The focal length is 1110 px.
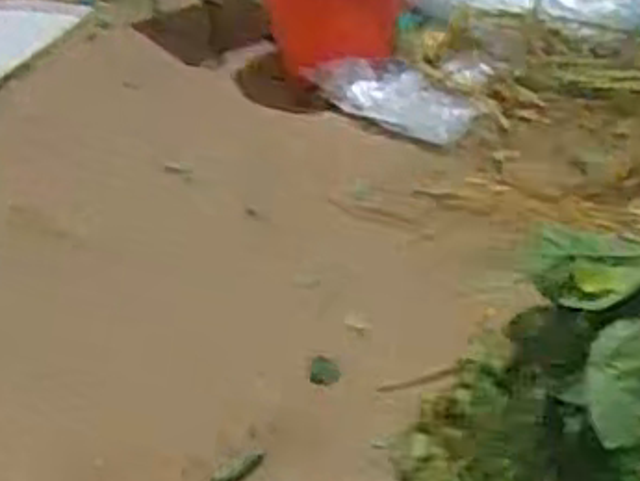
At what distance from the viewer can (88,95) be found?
1787mm

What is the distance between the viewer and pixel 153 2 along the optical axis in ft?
6.709

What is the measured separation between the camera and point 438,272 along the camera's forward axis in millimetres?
1332

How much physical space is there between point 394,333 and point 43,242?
0.491 metres

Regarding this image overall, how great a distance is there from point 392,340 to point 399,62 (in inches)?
23.71

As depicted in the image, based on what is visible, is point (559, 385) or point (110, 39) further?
point (110, 39)

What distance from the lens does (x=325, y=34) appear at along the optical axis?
174.6 cm

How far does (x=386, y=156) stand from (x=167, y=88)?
0.426m

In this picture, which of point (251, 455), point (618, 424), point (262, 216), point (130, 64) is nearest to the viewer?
point (618, 424)

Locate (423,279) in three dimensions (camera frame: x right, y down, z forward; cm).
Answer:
(12.5, 4.7, 132.6)

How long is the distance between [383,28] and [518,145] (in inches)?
14.28

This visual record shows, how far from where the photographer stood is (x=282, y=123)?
5.405 ft

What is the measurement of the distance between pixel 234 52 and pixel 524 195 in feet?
2.122

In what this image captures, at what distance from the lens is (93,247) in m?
1.430

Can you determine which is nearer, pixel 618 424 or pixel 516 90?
pixel 618 424

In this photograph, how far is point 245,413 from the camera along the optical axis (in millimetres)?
1180

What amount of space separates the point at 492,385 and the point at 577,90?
85.5 centimetres

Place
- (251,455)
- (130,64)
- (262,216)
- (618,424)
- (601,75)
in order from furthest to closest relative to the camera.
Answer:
(130,64) → (601,75) → (262,216) → (251,455) → (618,424)

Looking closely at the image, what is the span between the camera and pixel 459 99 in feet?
5.363

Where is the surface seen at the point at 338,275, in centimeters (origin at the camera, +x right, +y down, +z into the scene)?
(2.3, 4.3, 135.7)

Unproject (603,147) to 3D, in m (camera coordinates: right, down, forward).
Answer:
(0.396, -0.129, 1.522)

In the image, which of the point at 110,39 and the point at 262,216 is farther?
the point at 110,39

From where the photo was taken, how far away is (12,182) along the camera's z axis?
1.578m
